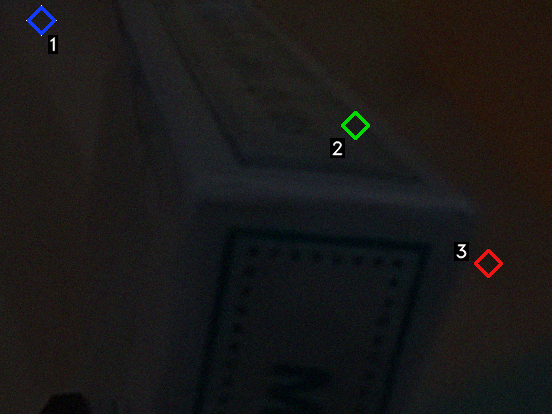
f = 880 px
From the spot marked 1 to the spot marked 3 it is 8in.
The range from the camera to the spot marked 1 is 14in.
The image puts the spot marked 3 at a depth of 12in.
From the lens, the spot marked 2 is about 3in away.
